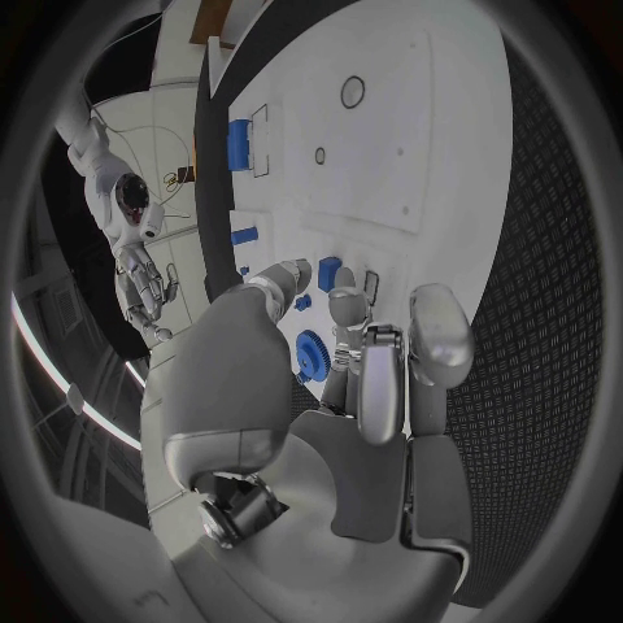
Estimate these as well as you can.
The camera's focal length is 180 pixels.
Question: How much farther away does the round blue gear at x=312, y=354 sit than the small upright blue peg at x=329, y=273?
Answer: 7.6 centimetres more distance.

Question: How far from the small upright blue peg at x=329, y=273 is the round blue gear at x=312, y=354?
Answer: About 10.4 centimetres.

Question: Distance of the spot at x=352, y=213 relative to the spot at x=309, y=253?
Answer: Roughly 6.2 centimetres.

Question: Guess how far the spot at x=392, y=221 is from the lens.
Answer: Roughly 10.6 centimetres from the viewpoint.

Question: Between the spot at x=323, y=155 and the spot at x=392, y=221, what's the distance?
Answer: Just about 7.6 centimetres.

